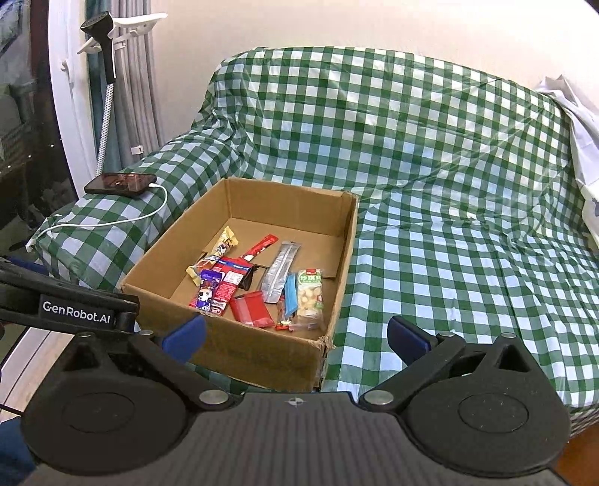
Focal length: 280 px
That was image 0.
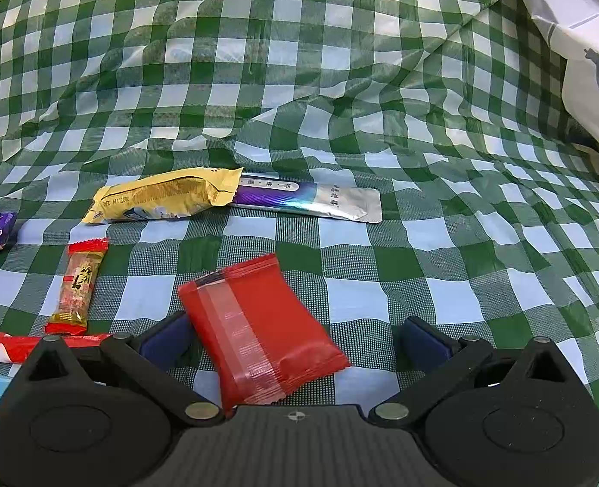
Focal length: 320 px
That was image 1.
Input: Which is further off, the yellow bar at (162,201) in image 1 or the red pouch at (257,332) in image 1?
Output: Of the yellow bar at (162,201) in image 1 and the red pouch at (257,332) in image 1, the one sitting further away is the yellow bar.
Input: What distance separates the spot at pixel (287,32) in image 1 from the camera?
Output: In camera coordinates, the spot at pixel (287,32) in image 1 has a depth of 0.309 metres.
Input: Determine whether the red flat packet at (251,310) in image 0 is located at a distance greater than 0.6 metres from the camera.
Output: no
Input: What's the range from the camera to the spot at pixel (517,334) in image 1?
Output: Judging by eye, the spot at pixel (517,334) in image 1 is 0.142 metres from the camera.
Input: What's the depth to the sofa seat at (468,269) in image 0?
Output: The camera is separated from the sofa seat at (468,269) in image 0 by 0.535 metres.
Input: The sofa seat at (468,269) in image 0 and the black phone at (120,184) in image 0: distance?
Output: distance from the sofa seat at (468,269) in image 0 to the black phone at (120,184) in image 0 is roughly 0.748 metres
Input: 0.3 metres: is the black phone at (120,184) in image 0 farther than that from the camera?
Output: yes
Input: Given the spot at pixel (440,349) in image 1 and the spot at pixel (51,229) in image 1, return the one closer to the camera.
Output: Of the spot at pixel (440,349) in image 1 and the spot at pixel (51,229) in image 1, the shallower in depth is the spot at pixel (440,349) in image 1.
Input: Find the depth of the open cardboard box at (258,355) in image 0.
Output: From where the picture was taken, the open cardboard box at (258,355) in image 0 is about 0.305 metres away.
